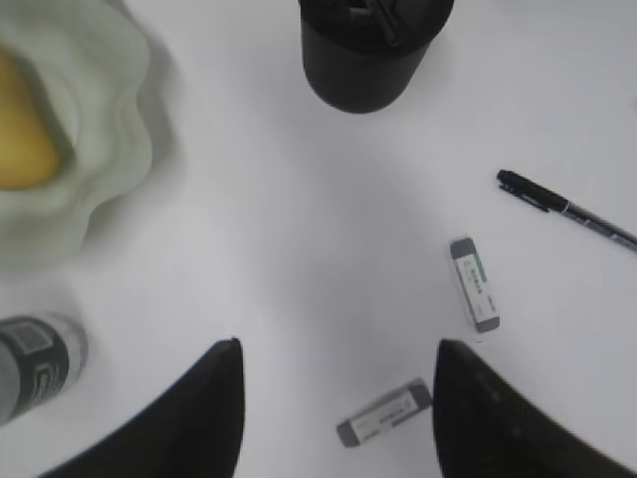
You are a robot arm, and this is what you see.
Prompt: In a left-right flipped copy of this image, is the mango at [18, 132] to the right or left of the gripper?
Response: right

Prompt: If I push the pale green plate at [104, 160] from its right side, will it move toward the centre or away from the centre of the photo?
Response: away from the centre

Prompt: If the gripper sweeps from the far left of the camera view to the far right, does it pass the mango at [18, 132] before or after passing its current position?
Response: before

